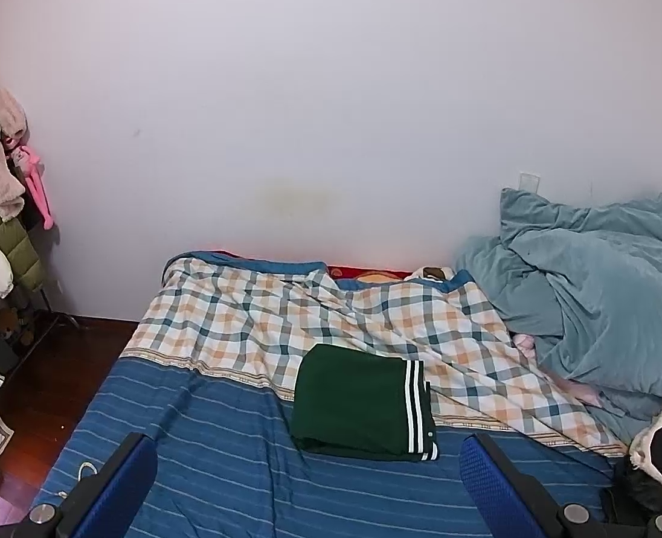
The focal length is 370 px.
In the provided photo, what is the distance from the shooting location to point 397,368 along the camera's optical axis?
0.690 meters

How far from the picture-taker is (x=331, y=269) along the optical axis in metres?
1.152

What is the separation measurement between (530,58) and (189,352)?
1.106 metres

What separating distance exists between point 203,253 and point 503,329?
2.939ft

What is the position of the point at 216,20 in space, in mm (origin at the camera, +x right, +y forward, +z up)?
(-284, 810, 686)

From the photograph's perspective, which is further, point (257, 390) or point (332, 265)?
point (332, 265)

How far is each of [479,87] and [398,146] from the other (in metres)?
0.278

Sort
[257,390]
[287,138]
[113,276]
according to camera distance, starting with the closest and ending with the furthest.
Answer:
[257,390], [287,138], [113,276]

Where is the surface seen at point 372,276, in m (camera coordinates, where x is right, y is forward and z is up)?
(0.121, 1.094, -0.020)

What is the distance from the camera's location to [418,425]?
587 millimetres

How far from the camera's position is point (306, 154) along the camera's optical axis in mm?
1005

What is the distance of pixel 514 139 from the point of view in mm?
872

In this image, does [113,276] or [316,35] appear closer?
[316,35]

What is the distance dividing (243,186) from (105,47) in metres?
0.666

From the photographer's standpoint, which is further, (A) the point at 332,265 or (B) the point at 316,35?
(A) the point at 332,265

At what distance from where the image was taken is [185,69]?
2.945 feet

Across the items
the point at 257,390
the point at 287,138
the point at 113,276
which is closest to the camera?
the point at 257,390

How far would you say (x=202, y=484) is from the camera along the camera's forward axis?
51.1 cm

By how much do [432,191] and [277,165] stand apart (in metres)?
0.436

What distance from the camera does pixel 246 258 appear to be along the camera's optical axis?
121.9 centimetres

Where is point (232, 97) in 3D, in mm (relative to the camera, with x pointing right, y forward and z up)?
(-260, 937, 485)

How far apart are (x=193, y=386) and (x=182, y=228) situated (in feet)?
2.178

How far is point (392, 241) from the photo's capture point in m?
1.101
